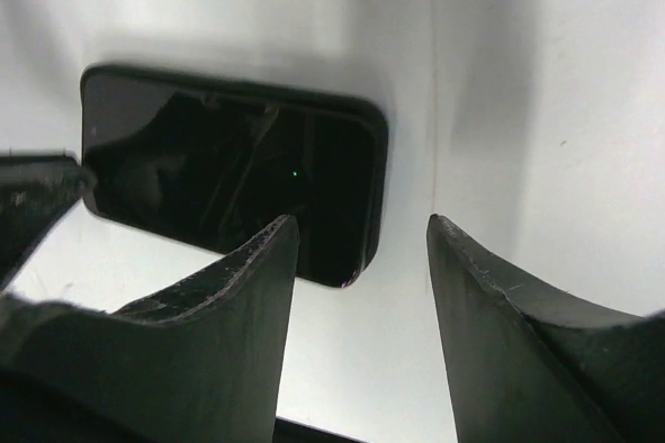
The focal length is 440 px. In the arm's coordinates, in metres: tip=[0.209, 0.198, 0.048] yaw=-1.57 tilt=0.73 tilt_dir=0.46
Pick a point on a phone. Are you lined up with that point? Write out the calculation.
Phone: at (198, 159)
Where the gripper would land, going straight down: (383, 195)
Offset right in the image ≈ -0.085 m
Offset up in the image ≈ 0.009 m
Image right, in the arm's axes = (cos(yaw), sin(yaw)) = (cos(-1.57), sin(-1.57)) = (0.001, -1.000)
Image up, in the arm's axes = (-sin(yaw), cos(yaw)) = (1.000, 0.001)
Move = offset right × image right + offset up × image up = -0.085 × (0.001, -1.000) + 0.009 × (1.000, 0.001) = (0.009, 0.085) m
Target = tip + move = (0.209, 0.198) + (0.009, 0.085) = (0.218, 0.283) m
Length of the move = √(0.009² + 0.085²) = 0.085 m
Lined up (within 0.02 m)? 0.085 ≥ 0.02, so no
